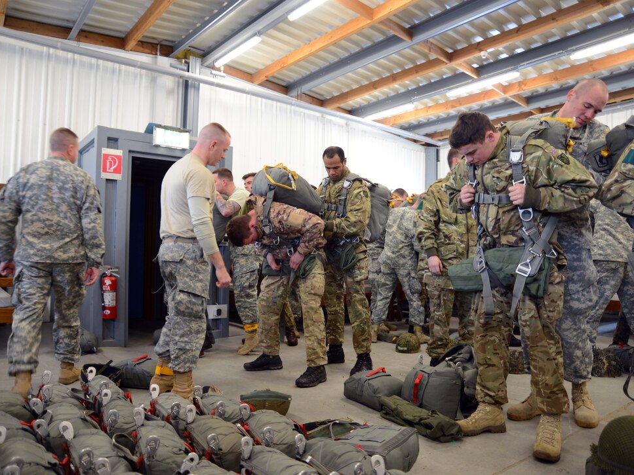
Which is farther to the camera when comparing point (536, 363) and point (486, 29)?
point (486, 29)

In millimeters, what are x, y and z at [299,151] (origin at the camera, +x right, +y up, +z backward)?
(-375, 1911, -10283)

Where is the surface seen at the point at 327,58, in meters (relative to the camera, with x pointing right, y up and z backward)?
(0.20, 3.43, -8.92)

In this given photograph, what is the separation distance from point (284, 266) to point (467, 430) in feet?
6.30

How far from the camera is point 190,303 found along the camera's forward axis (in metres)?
3.15

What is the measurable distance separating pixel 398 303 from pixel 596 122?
4.37 metres

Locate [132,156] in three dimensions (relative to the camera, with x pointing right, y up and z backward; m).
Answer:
(-2.25, 0.99, -5.70)

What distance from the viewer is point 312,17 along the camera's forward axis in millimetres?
7422

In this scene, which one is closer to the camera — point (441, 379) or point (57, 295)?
point (441, 379)

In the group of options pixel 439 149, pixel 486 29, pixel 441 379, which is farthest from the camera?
pixel 439 149

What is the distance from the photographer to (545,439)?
7.98 feet

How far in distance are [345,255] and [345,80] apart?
671cm

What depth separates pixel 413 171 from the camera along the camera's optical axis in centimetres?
1294

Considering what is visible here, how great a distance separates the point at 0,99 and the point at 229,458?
6.97 metres

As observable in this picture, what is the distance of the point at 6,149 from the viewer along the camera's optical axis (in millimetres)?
6745

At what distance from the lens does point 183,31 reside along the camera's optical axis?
793 centimetres

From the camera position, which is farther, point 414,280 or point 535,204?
point 414,280

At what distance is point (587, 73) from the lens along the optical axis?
8.37 m

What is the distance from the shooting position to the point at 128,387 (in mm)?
3580

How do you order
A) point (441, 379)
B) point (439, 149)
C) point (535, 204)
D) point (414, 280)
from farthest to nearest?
point (439, 149) → point (414, 280) → point (441, 379) → point (535, 204)

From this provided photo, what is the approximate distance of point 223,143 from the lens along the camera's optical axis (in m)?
3.36

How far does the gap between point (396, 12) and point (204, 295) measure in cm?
531

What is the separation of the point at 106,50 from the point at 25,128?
6.36 ft
